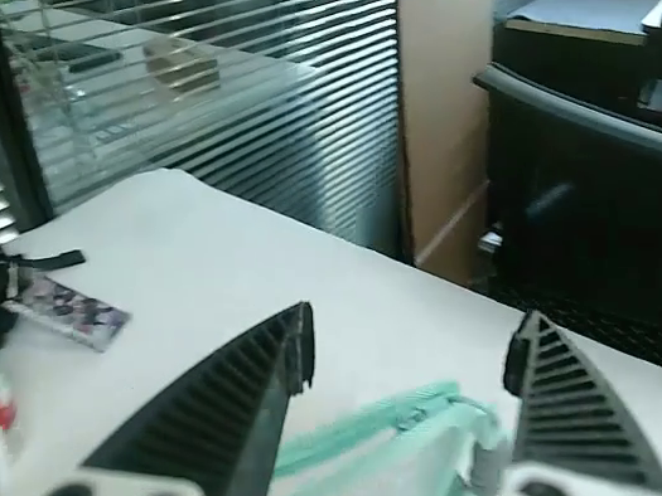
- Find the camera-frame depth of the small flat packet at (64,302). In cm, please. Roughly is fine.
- 55 centimetres.
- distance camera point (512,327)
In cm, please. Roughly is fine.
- 54 centimetres.
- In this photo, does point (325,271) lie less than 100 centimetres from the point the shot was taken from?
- Yes.
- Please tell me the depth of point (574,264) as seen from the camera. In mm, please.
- 670 millimetres.
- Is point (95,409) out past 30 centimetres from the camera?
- Yes.
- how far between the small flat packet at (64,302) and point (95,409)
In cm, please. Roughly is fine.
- 12 centimetres.
